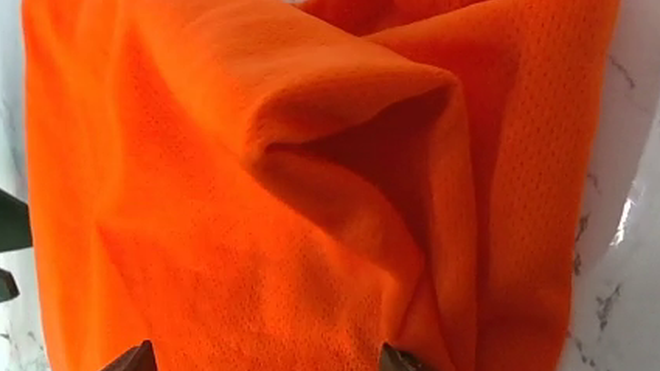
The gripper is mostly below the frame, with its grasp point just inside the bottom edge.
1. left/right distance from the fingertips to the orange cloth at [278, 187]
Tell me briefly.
It's 0.3 centimetres right.
